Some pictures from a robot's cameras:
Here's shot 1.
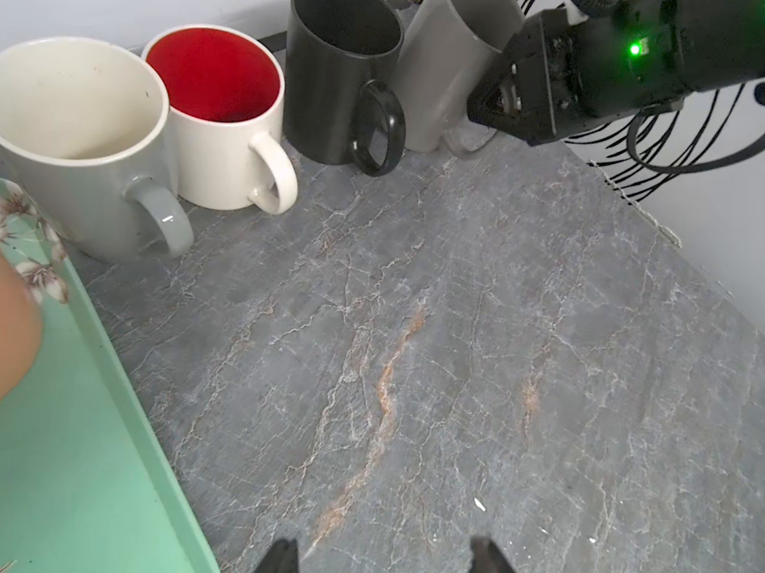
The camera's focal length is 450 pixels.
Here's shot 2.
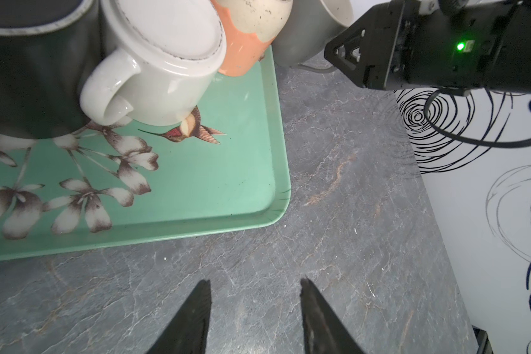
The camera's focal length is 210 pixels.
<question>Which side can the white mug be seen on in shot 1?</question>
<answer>Left.</answer>
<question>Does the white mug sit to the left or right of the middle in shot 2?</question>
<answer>Left.</answer>
